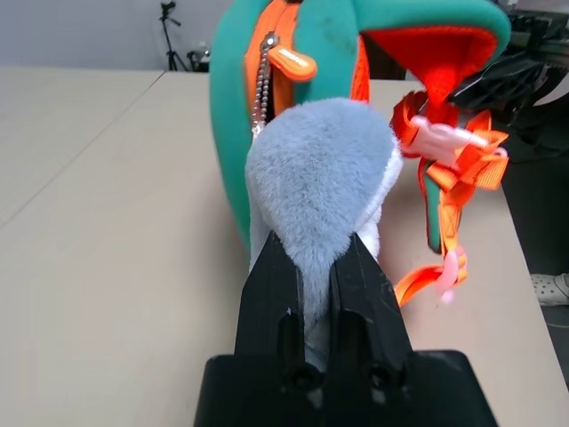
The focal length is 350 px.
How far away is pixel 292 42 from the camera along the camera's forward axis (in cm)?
17.1

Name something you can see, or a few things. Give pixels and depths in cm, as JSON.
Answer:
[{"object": "plush", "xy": [320, 169], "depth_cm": 10.4}]

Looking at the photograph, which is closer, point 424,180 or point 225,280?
point 424,180

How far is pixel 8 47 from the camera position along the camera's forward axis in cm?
124.4

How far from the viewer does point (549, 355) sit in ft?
0.943

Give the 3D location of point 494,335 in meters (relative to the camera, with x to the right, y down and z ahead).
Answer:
(0.180, 0.103, 0.301)

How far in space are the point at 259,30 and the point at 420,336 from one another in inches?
10.52

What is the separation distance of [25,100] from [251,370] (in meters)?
0.769

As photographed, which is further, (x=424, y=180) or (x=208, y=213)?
(x=208, y=213)

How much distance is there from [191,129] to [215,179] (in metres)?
0.139

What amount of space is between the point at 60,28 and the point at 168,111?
4.168 feet

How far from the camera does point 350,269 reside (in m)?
0.091

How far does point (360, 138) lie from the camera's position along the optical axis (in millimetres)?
112

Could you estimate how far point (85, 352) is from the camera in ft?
0.960

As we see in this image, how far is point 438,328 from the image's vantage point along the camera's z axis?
0.306m

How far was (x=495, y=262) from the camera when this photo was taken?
35.6 centimetres

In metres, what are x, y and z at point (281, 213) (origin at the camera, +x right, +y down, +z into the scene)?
(-0.001, -0.001, 0.101)
